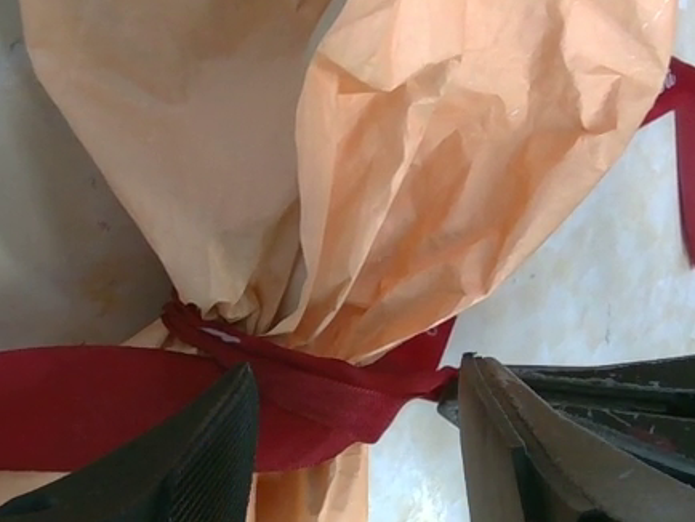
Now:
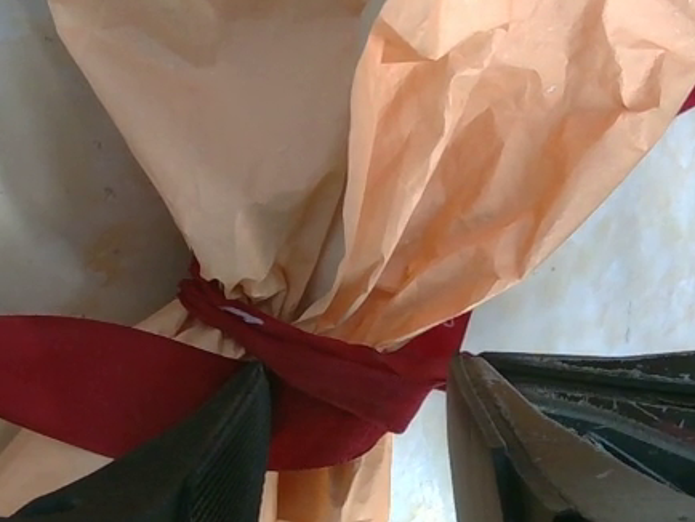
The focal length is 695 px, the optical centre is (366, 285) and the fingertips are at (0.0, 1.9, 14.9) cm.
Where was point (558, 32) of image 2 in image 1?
[518, 59]
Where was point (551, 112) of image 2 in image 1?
[515, 134]
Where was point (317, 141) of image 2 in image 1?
[283, 170]
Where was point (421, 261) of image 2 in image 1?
[393, 278]
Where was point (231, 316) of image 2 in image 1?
[209, 336]
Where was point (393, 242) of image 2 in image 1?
[359, 262]
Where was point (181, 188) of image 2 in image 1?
[157, 218]
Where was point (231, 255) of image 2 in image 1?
[205, 280]
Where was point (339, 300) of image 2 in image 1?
[310, 318]
